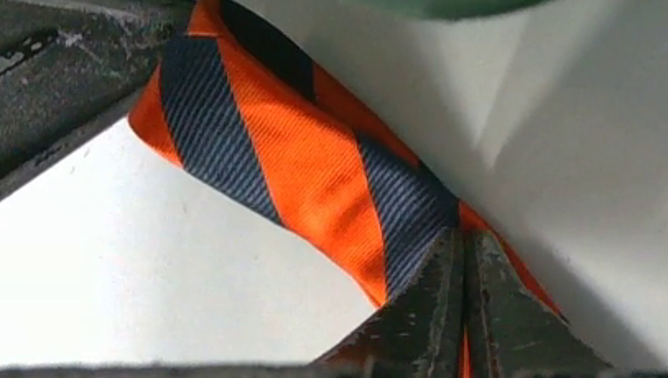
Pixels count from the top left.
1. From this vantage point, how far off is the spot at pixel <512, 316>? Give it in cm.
9.3 centimeters
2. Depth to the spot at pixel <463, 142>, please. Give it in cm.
15.3 centimeters
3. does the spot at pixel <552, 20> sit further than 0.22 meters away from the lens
nope
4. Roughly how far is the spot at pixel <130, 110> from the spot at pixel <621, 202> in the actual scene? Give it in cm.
11.4 centimeters
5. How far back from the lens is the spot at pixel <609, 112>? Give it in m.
0.130 meters
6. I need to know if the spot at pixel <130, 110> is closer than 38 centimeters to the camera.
yep
